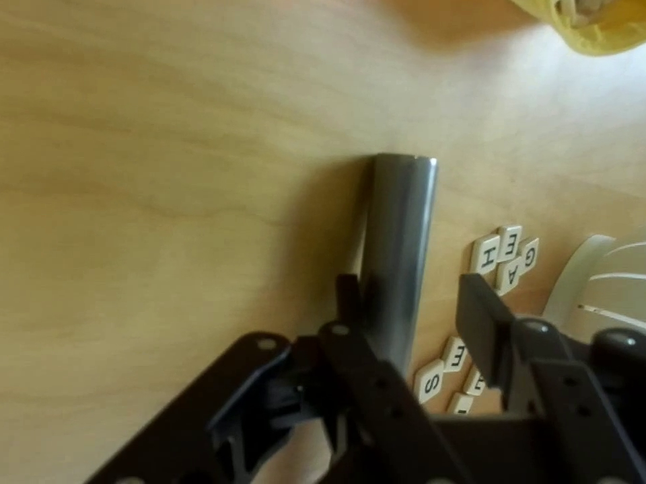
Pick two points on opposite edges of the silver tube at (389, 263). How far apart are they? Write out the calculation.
True size ~ 2.0 cm
Endpoints: (363, 260), (424, 267)
Size in pixels = sqrt((424 - 363)**2 + (267 - 260)**2) = 61 px
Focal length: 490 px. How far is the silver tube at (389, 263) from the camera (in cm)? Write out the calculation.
Distance = focal length * true size / size in pixels = 490 * 2.0 / 61 = 16.1 cm
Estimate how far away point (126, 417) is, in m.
0.133
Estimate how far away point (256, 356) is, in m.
0.112
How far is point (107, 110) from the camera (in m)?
0.108
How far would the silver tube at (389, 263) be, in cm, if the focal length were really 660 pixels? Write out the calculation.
Distance = focal length * true size / size in pixels = 660 * 2.0 / 61 = 21.6 cm
